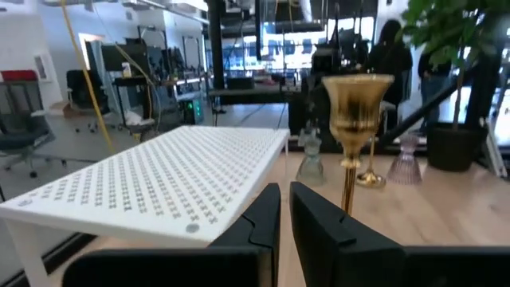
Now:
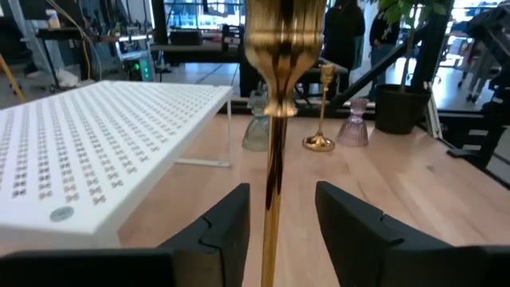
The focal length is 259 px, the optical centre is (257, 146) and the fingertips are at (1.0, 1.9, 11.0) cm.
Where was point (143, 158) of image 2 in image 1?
[234, 191]
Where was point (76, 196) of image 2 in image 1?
[197, 217]
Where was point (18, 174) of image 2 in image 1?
[153, 200]
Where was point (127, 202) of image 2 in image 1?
[231, 222]
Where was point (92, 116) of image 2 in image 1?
[185, 157]
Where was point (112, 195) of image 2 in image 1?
[221, 217]
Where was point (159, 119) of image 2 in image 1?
[237, 159]
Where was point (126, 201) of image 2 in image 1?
[230, 221]
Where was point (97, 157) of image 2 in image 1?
[200, 189]
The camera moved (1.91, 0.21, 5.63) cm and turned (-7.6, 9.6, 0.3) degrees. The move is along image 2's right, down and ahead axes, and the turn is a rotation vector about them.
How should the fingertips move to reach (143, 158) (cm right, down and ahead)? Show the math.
Same point in image 1: (234, 191)
Lens distortion: small
With the camera's turn undone = (234, 191) rotated by (7.6, -9.6, -0.3) degrees = (190, 157)
Shift in x = 190 - 143 = 47 px
Pixels from centre = 190 - 257 = -67 px
Depth = (focal length * move right - pixels from centre * move ahead) / shift = (259 * 1.91 - (-67) * 5.63) / 47 = (494.69 - (-377.21)) / 47 = 871.9 / 47 = 18.6 cm
Right of the camera = (x - centre x) * depth / focal length = (143 - 257) * 18.6 / 259 = -8.2 cm
Down from the camera = (y - centre y) * depth / focal length = (158 - 146) * 18.6 / 259 = 0.9 cm
From the fingertips = (right, down, depth) - fingertips = (-8.2, 0.9, 18.6) - (1.0, 1.9, 11.0) = (-9.2, -1.0, 7.6) cm
Would the fingertips close on that exact spot? no
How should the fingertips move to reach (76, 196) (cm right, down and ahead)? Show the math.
Same point in image 1: (197, 217)
Lens distortion: small
With the camera's turn undone = (197, 217) rotated by (7.6, -9.6, -0.3) degrees = (152, 184)
Shift in x = 152 - 76 = 76 px
Pixels from centre = 152 - 257 = -105 px
Depth = (focal length * move right - pixels from centre * move ahead) / shift = (259 * 1.91 - (-105) * 5.63) / 76 = (494.69 - (-591.15)) / 76 = 1085.84 / 76 = 14.3 cm
Right of the camera = (x - centre x) * depth / focal length = (76 - 257) * 14.3 / 259 = -10.0 cm
Down from the camera = (y - centre y) * depth / focal length = (196 - 146) * 14.3 / 259 = 2.8 cm
From the fingertips = (right, down, depth) - fingertips = (-10.0, 2.8, 14.3) - (1.0, 1.9, 11.0) = (-11.0, 0.9, 3.3) cm
Would the fingertips close on that exact spot? no
